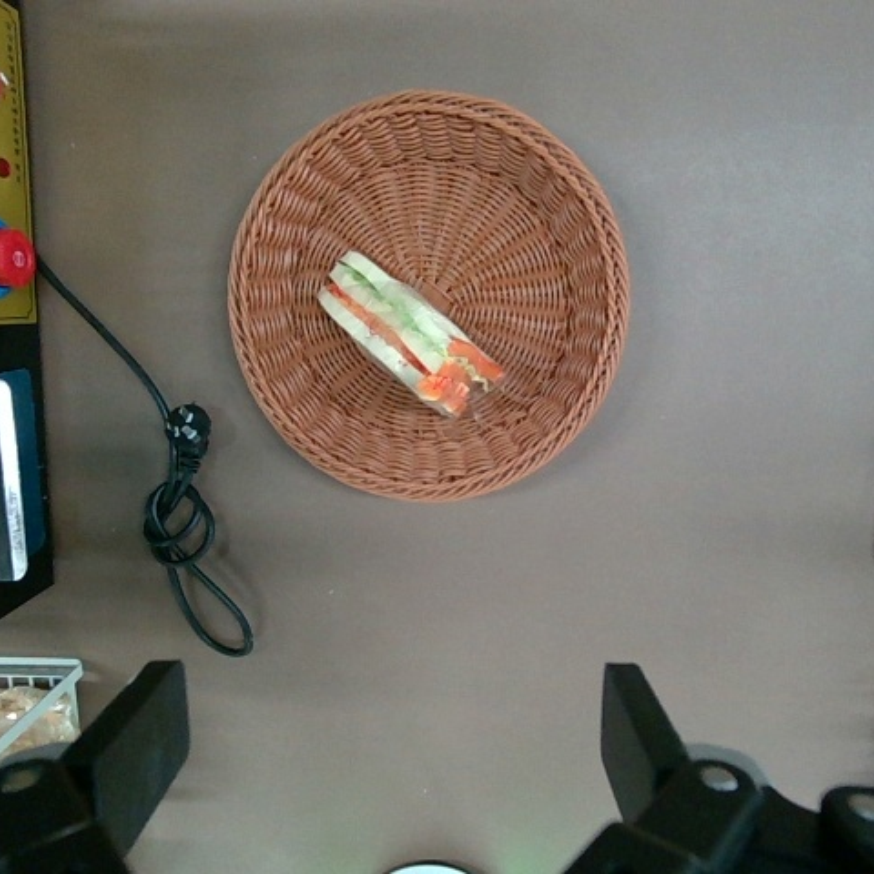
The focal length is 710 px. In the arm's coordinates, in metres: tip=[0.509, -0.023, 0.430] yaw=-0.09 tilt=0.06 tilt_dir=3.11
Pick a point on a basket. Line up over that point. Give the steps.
Basket: at (528, 184)
Going straight down, the gripper lands at: (465, 424)
Gap right in the picture ~ 0.050 m
Gap up in the picture ~ 0.181 m
Picture right, in the arm's axes = (cos(yaw), sin(yaw)) = (cos(-0.09), sin(-0.09)) = (0.996, -0.090)
Picture up, in the arm's axes = (-sin(yaw), cos(yaw)) = (0.090, 0.996)
Move = gap right * picture right + gap up * picture up = 0.050 * (0.996, -0.090) + 0.181 * (0.090, 0.996) = (0.066, 0.176) m
Goal = tip + move = (0.509, -0.023) + (0.066, 0.176) = (0.575, 0.153) m
Distance to move = sqrt(0.066**2 + 0.176**2) = 0.188 m
Lined up before moving (within 0.02 m)? 0.188 >= 0.02, so no
